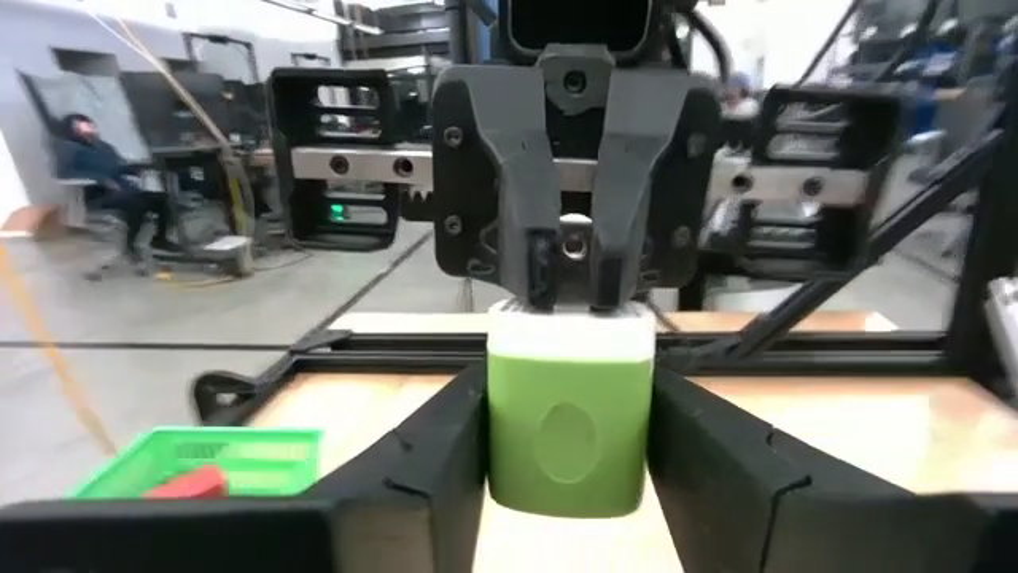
> For my lab report, what is the width of the plug-in charger block at (570, 358), in meters? Roughly is fine. Tell me briefly.
I'd estimate 0.03 meters.
> Which is closer: the red charger block at (202, 484), the plug-in charger block at (570, 358)? Tell me briefly.
The plug-in charger block is closer.
